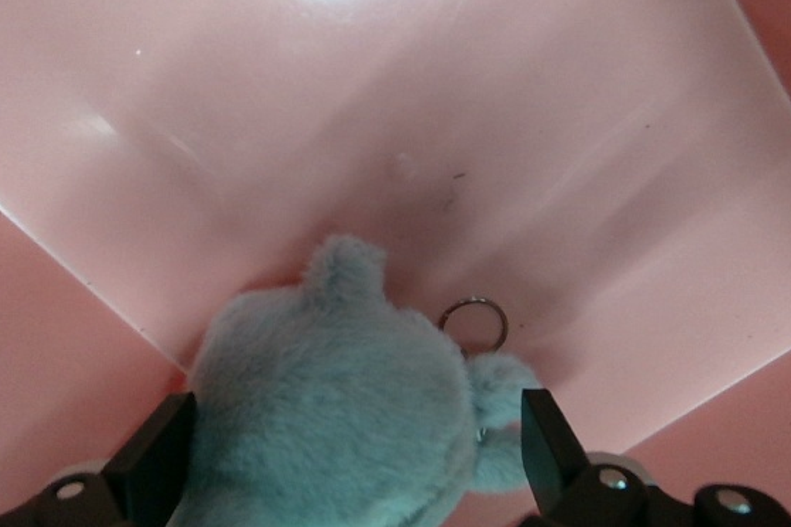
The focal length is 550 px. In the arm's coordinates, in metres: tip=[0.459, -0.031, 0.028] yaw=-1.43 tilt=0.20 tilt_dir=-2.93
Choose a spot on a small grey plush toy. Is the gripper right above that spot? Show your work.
Small grey plush toy: pixel (350, 424)
Spot straight below the gripper: (359, 400)
Offset right in the image ≈ -0.001 m
Offset up in the image ≈ 0.012 m (measured parallel to the ground, though from here the point appears below the landing spot)
Image right, in the arm's axes = (cos(yaw), sin(yaw)) = (cos(-1.43), sin(-1.43)) = (0.140, -0.990)
Image up, in the arm's axes = (-sin(yaw), cos(yaw)) = (0.990, 0.140)
Move = offset right · image right + offset up · image up = -0.001 · (0.140, -0.990) + 0.012 · (0.990, 0.140) = (0.012, 0.003) m
New position = tip + move = (0.459, -0.031) + (0.012, 0.003) = (0.471, -0.028) m
Length of the move = √(0.012² + 0.003²) = 0.012 m
Lined up (within 0.02 m)? 0.012 < 0.02, so yes
